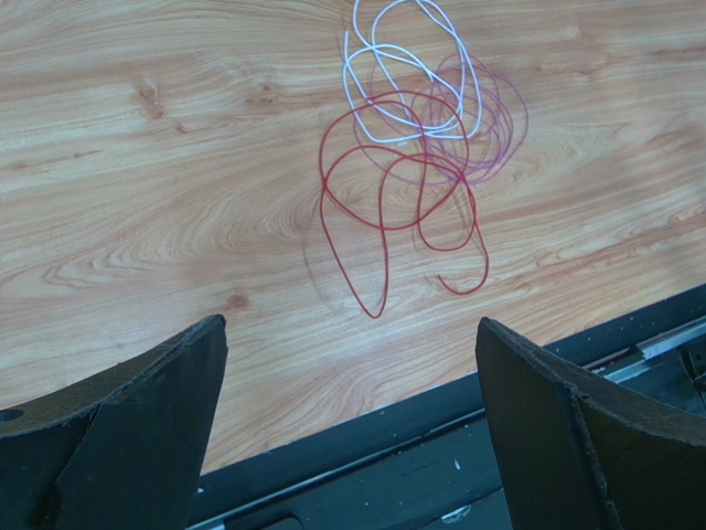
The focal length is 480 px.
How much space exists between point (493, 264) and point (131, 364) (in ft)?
1.243

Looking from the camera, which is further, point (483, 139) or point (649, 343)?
point (649, 343)

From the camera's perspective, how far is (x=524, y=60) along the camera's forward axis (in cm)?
47.3

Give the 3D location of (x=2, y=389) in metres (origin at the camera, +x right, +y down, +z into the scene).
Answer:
(-0.237, 0.084, 0.318)

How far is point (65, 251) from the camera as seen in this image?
1.113 ft

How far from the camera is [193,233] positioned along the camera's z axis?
0.365m

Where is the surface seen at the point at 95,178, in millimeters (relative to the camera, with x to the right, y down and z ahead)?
(-190, -64, 350)

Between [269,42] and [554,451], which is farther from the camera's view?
[269,42]

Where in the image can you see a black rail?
(406, 423)

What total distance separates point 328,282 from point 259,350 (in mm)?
77

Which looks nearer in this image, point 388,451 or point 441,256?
point 388,451

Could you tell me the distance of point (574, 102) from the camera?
0.485 m

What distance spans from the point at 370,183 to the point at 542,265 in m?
0.184

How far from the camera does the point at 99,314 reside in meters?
0.341

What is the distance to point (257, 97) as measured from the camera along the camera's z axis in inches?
15.43

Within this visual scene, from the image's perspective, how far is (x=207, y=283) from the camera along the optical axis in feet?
1.195

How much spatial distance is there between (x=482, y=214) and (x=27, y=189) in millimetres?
366

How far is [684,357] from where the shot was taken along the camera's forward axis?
48.0 cm
